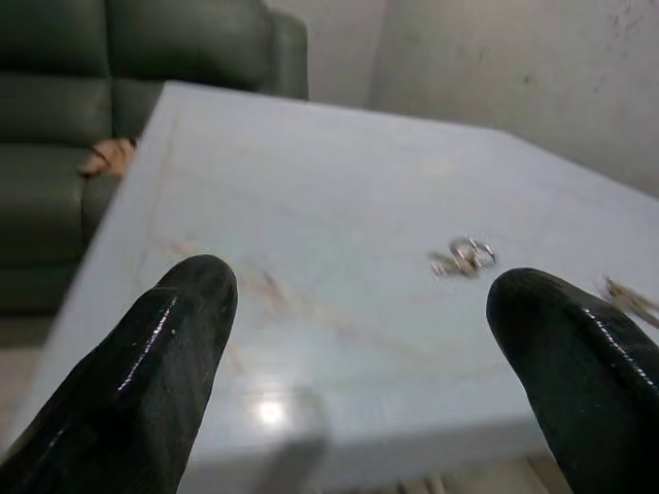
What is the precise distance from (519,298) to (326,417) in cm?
13.1

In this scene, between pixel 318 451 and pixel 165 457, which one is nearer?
pixel 165 457

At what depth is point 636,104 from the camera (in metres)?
0.860

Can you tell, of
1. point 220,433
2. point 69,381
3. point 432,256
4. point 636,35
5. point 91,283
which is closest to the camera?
point 69,381

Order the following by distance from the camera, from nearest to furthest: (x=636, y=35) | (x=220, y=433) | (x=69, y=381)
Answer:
(x=69, y=381) < (x=220, y=433) < (x=636, y=35)

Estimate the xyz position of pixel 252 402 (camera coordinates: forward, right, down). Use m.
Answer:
(0.191, -0.038, 0.074)

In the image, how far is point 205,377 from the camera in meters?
0.083

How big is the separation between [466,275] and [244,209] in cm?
20.0

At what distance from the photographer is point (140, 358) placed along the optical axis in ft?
0.205

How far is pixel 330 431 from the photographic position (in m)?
0.186

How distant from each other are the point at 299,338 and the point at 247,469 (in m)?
0.081

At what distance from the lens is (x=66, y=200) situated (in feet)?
3.104

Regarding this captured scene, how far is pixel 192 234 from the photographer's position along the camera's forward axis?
1.045 feet

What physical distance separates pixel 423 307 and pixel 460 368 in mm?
59

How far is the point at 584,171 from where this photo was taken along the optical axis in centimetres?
78.6

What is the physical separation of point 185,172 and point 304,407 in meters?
0.311

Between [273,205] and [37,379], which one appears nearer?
[37,379]

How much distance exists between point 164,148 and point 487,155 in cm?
55.4

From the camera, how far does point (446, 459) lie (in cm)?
20.0

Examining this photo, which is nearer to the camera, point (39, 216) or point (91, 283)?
point (91, 283)

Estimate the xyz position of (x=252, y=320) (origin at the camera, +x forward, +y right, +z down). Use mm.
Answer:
(242, -48, 46)

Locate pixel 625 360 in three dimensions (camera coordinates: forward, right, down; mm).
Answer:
(63, 44, 18)

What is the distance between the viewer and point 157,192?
37.2cm
